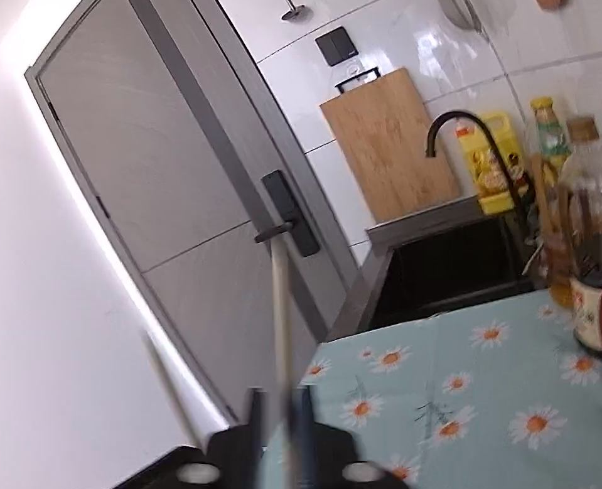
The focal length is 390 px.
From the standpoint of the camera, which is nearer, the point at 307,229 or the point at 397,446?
the point at 397,446

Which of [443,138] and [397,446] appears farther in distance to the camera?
[443,138]

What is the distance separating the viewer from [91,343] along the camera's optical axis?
1.335 metres

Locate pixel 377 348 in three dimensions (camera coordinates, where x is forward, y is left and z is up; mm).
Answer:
(599, -125, -164)

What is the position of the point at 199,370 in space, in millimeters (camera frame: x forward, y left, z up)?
(1629, 455, -558)

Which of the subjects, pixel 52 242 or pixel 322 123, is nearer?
pixel 322 123

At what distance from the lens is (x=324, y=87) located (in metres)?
0.995

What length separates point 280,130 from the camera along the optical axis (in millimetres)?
1099

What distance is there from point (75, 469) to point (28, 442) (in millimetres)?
218

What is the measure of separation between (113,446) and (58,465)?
0.870 ft

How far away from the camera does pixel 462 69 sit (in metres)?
0.849

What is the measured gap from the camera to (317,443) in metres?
0.086

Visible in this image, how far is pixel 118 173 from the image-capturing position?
1.367 meters

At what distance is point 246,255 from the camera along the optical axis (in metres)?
1.316

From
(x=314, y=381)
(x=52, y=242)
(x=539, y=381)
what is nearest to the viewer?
(x=539, y=381)

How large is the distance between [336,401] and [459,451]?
216mm

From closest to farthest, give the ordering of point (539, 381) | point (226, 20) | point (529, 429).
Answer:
point (529, 429)
point (539, 381)
point (226, 20)

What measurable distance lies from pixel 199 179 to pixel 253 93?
0.355 metres

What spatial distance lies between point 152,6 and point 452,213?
3.757 ft

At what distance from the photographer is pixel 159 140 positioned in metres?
1.251

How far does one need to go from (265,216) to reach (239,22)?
2.035 feet

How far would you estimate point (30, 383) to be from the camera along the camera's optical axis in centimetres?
106.3

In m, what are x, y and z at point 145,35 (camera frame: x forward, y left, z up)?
(1.103, 0.504, 0.736)
